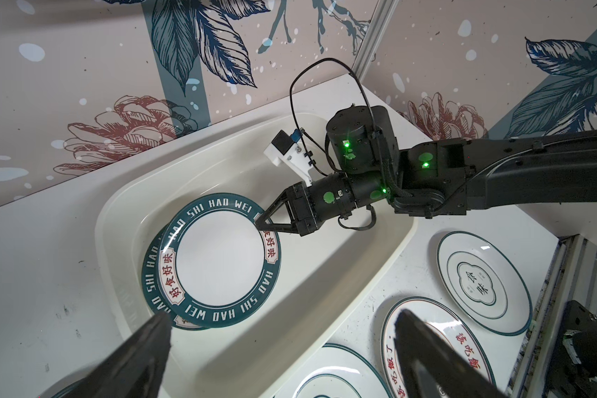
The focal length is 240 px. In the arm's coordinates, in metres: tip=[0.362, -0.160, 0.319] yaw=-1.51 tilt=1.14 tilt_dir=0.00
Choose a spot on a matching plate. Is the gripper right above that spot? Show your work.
Matching plate: pixel (154, 271)
Where the gripper would land: (247, 367)
Gap right in the image ≈ -0.150 m
Gap up in the image ≈ 0.109 m
Image right, in the arm's axes = (cos(yaw), sin(yaw)) = (cos(-1.51), sin(-1.51)) = (0.061, -0.998)
Image up, in the arm's axes = (-sin(yaw), cos(yaw)) = (0.998, 0.061)
Move = gap right × image right + gap up × image up = -0.150 × (0.061, -0.998) + 0.109 × (0.998, 0.061) = (0.100, 0.156) m
Target = tip + move = (0.362, -0.160) + (0.100, 0.156) = (0.462, -0.004) m
Length of the move = √(0.100² + 0.156²) = 0.185 m
Lined up (within 0.02 m)? 0.185 ≥ 0.02, so no
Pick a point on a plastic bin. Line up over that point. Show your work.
Plastic bin: pixel (311, 289)
Where the gripper would land: (247, 367)
Gap right in the image ≈ 0.098 m
Gap up in the image ≈ 0.100 m
Image right, in the arm's axes = (cos(yaw), sin(yaw)) = (cos(-1.51), sin(-1.51)) = (0.061, -0.998)
Image up, in the arm's axes = (-sin(yaw), cos(yaw)) = (0.998, 0.061)
Move = gap right × image right + gap up × image up = 0.098 × (0.061, -0.998) + 0.100 × (0.998, 0.061) = (0.106, -0.092) m
Target = tip + move = (0.362, -0.160) + (0.106, -0.092) = (0.468, -0.252) m
Length of the move = √(0.106² + (-0.092)²) = 0.140 m
Already lined up (within 0.02 m)? 0.140 ≥ 0.02, so no
